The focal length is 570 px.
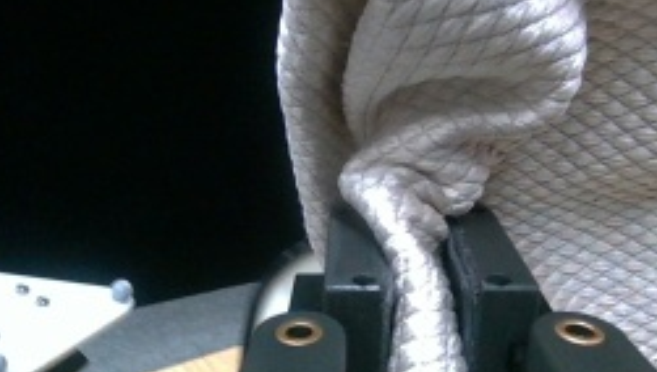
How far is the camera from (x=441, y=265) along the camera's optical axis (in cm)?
8.7

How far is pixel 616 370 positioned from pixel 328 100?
56 millimetres

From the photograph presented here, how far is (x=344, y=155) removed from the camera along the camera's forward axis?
0.095 m

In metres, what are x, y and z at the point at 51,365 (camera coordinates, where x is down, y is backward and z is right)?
(0.048, -0.151, -0.074)

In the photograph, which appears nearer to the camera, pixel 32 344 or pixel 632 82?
pixel 632 82

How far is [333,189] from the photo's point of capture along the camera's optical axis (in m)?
0.098

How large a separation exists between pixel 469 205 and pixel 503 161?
0.010m

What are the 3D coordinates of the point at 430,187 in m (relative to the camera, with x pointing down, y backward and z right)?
(0.000, -0.091, 0.016)

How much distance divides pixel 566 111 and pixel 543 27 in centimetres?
1.9

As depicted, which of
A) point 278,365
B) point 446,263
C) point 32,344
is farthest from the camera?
point 32,344

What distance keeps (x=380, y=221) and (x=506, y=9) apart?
0.114 ft

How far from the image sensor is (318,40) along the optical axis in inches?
3.41

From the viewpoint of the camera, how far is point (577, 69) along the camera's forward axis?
0.271 ft

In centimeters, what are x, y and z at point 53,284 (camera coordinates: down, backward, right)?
(3.0, -17.4, -8.3)

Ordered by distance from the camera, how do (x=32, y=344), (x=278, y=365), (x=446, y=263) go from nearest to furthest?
(x=278, y=365) < (x=446, y=263) < (x=32, y=344)

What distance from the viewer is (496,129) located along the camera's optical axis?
8.6 cm

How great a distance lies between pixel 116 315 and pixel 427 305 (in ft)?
0.414

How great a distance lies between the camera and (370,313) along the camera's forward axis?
7.4 cm

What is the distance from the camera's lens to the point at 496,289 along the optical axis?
73 millimetres

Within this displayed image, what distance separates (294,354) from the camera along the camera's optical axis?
0.214 feet

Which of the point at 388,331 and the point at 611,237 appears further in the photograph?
the point at 611,237

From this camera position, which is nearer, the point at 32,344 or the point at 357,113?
the point at 357,113

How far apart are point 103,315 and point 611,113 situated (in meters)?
0.149
